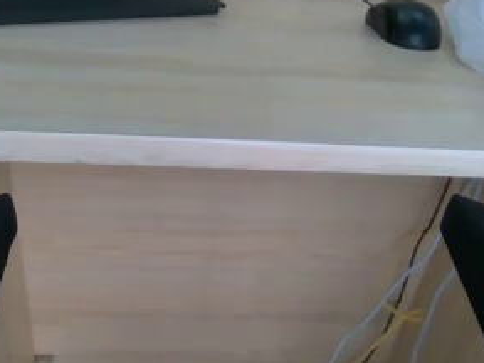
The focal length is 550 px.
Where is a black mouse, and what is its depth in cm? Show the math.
Location: (404, 21)
Edge pixels: (367, 24), (439, 24)
Apparent size = 439 − 367 = 72 px
Actual size ≈ 6.4 cm
Depth = focal length × actual size ÷ apparent size = 550 × 6.4 ÷ 72 = 48.9 cm
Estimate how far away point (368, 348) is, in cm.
114.4
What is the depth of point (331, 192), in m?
0.905
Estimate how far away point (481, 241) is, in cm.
11.7
